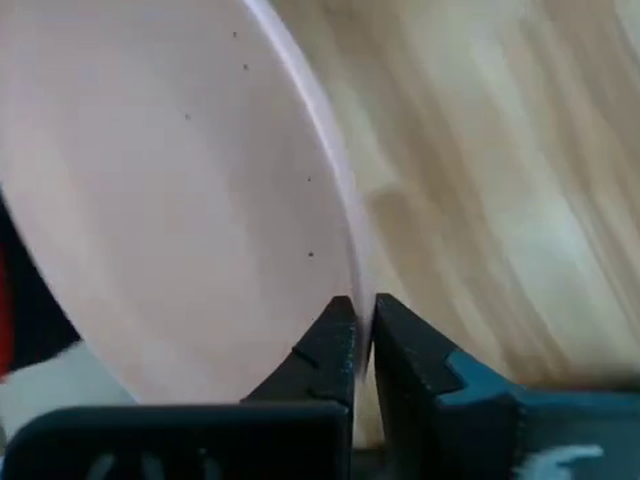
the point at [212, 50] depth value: 11.9 cm.
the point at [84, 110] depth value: 16.0 cm.
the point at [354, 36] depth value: 33.6 cm.
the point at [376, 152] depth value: 34.2 cm.
